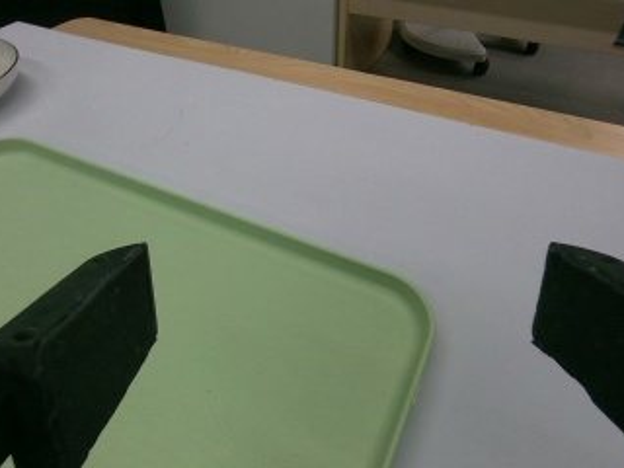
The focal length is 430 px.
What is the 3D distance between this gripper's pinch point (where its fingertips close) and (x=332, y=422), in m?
0.116

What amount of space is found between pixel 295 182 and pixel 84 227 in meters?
0.150

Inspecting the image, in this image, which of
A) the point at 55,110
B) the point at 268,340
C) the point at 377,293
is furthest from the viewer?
the point at 55,110

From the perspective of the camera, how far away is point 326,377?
0.211 m

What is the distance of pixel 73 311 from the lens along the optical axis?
66 millimetres

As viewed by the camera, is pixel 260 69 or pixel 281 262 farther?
pixel 260 69

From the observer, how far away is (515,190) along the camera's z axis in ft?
1.027

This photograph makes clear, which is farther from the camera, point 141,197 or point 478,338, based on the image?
point 141,197

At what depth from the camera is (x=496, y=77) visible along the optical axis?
5.388ft

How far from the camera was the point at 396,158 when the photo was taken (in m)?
0.340

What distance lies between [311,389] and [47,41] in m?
0.539

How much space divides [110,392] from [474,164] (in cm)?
31.8

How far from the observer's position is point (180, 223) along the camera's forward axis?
0.942 feet

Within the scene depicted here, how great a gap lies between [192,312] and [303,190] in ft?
0.408

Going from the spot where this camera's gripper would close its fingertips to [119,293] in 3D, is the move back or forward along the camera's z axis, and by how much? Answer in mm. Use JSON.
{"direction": "back", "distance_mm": 34}

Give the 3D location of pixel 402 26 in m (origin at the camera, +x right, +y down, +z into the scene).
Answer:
(0.375, -0.859, 1.751)

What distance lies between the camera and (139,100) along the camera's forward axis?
16.09 inches

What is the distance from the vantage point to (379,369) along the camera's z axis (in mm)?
214

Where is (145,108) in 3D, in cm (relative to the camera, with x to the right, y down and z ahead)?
(-15.7, -11.9, 39.7)

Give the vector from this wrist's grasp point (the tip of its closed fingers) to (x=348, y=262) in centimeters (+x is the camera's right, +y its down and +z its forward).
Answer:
(1.4, 1.0, 14.0)

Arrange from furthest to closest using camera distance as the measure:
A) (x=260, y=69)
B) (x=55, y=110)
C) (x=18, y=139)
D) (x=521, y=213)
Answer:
(x=260, y=69) > (x=55, y=110) > (x=18, y=139) > (x=521, y=213)

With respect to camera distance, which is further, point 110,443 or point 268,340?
point 268,340

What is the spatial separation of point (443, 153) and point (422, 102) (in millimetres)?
115

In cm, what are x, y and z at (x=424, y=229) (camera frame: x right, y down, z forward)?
(7.5, -0.3, 28.5)

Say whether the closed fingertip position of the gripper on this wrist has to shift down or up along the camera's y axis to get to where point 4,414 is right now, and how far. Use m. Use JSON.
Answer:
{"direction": "down", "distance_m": 0.019}

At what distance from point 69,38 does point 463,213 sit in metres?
0.511

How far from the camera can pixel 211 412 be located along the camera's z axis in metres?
0.199
